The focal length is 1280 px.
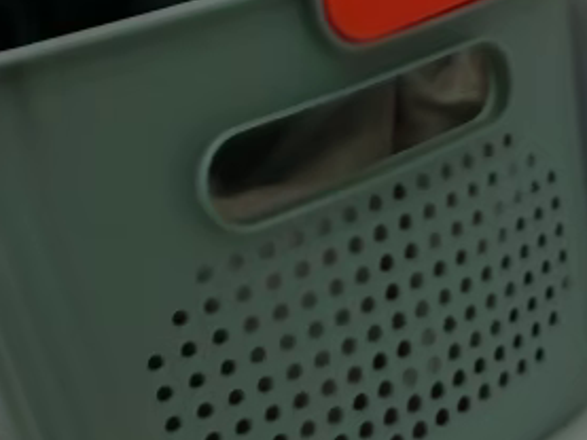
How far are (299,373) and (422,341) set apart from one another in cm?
5.0

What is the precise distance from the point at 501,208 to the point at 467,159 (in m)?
0.026

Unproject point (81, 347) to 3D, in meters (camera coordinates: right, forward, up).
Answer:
(-0.061, 0.376, -0.037)

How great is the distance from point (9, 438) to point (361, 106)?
0.493 feet

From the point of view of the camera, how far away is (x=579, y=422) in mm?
493

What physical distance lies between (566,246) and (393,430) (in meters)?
0.101

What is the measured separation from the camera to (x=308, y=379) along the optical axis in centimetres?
41.4

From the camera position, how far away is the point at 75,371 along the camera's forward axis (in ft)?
1.240

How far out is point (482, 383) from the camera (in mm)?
458

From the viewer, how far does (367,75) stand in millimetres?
398

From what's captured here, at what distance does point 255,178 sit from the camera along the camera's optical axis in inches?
15.73

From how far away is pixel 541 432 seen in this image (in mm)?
483

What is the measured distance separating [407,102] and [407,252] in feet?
0.164

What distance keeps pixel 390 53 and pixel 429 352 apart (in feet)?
0.350

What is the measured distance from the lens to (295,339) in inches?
16.07

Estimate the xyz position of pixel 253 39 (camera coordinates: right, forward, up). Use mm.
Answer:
(-11, 371, 51)

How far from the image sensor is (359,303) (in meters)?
0.419

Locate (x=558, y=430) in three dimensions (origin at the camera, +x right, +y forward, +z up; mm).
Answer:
(103, 489, -82)

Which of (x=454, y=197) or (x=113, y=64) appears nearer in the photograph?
(x=113, y=64)
